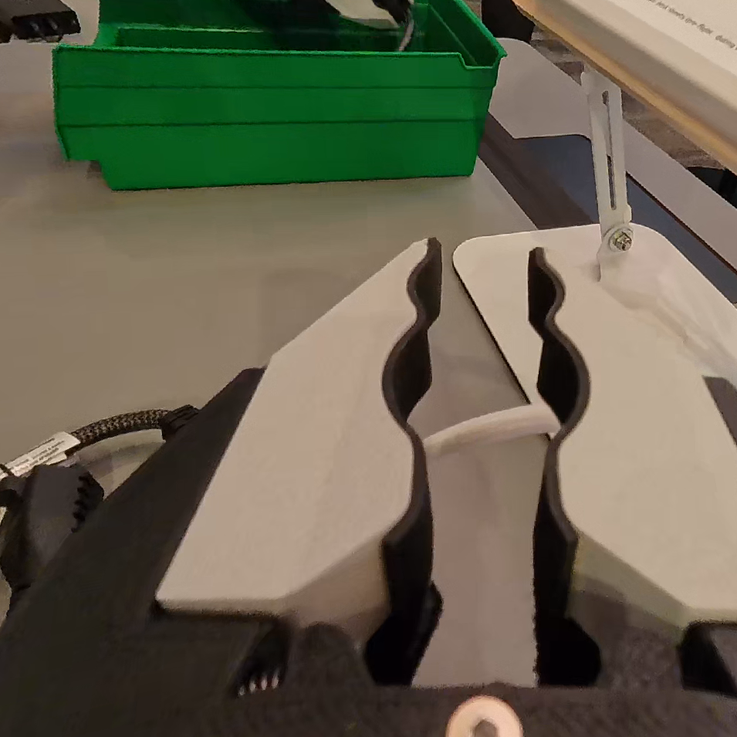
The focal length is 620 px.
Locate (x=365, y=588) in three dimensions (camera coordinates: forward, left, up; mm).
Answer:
(73, -1, -24)

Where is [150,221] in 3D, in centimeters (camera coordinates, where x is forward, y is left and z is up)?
(44.1, 13.9, 10.2)

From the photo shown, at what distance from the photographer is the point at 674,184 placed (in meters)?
0.487

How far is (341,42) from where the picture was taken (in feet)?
1.889

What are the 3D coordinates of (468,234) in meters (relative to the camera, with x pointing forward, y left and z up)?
(0.434, -0.075, 0.098)

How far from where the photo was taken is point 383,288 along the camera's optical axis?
115mm

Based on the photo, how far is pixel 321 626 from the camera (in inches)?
2.57

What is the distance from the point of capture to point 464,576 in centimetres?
26.1

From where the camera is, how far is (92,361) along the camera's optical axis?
351 mm

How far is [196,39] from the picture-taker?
22.23 inches

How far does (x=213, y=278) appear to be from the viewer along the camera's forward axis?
1.306ft

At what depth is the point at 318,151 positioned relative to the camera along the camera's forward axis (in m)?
0.455
